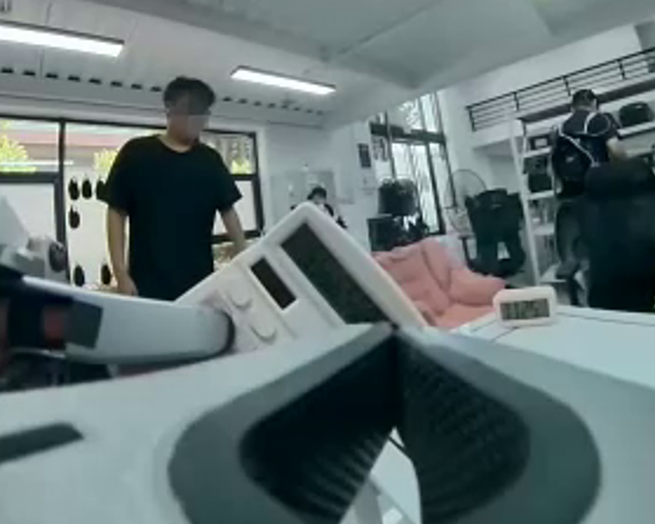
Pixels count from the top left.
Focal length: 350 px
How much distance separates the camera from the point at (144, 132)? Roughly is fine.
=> About 13 feet.
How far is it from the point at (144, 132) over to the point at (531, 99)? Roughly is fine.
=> About 17 feet.
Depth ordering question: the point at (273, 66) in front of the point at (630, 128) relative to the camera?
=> Nope.
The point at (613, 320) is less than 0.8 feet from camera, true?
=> Nope.
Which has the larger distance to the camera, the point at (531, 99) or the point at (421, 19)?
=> The point at (531, 99).
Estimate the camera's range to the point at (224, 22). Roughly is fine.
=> About 8 feet.
